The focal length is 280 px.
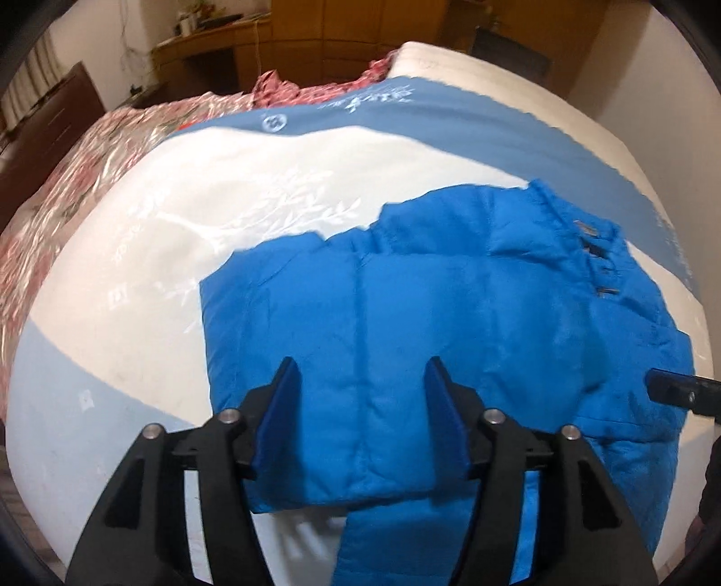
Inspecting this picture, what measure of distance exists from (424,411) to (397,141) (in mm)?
294

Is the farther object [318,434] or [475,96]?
[475,96]

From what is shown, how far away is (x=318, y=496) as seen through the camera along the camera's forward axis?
100 mm

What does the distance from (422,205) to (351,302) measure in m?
0.11

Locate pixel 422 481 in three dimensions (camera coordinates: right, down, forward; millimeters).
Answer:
(29, 87, 104)

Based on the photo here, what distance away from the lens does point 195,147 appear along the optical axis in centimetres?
28.1

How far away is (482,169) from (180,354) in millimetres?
372

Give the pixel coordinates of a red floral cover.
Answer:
(59, 199)

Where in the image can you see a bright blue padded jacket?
(473, 325)

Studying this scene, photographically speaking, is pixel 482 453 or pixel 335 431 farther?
pixel 335 431

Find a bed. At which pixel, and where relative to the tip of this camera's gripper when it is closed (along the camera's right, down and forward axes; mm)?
(135, 280), offset (-219, -49, 73)

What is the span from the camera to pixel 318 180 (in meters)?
0.26

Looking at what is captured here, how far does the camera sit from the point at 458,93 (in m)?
0.39

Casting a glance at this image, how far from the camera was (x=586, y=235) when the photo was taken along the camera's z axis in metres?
0.23

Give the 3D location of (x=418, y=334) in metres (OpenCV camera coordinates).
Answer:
(0.029, 0.020, 0.134)

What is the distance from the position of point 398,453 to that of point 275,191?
24.9 cm

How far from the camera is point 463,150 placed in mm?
296

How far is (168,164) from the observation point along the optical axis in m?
0.27

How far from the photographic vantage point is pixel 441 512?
11.1 cm

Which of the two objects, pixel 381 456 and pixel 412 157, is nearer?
pixel 381 456
